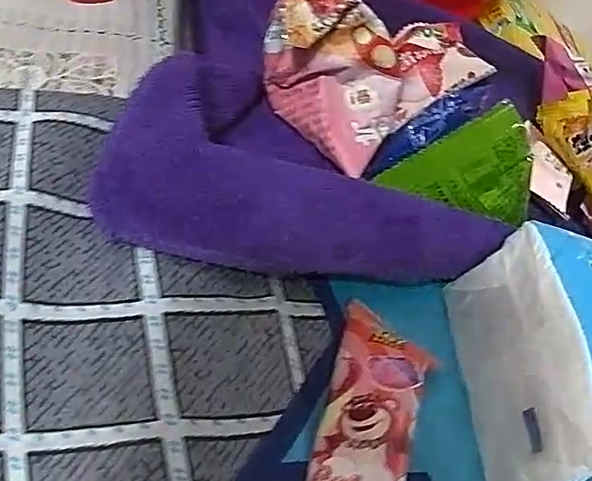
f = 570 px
estimated 3D distance, the spot at <200, 407> to the purple towel at <244, 191>: 0.064 m
the spot at <335, 406> or the spot at <279, 139> farther away: the spot at <279, 139>
depth reading for the purple towel at <244, 191>: 0.168 m
direct distance the spot at <75, 334>–the spot at <531, 69>: 0.367 m
camera range to the spot at <75, 334>: 0.150 m
real distance the spot at <335, 406> to the spot at <361, 137>: 0.114 m
the spot at <531, 69> distance from lens: 0.382 m
